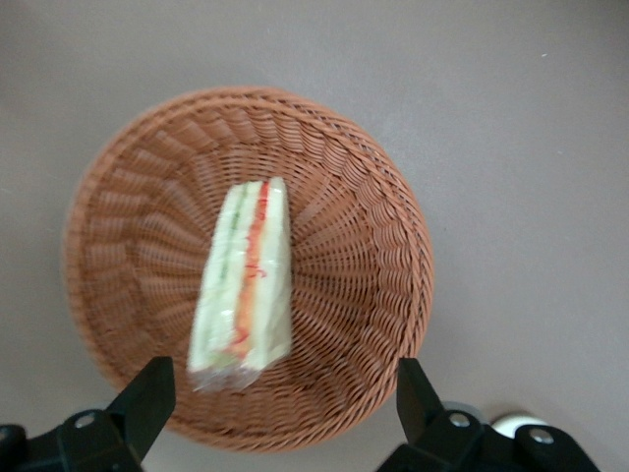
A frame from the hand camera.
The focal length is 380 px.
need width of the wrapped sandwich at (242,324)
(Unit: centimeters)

6cm

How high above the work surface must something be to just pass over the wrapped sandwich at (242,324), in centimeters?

13cm

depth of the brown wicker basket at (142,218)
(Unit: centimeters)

33cm

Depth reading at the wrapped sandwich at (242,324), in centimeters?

23cm

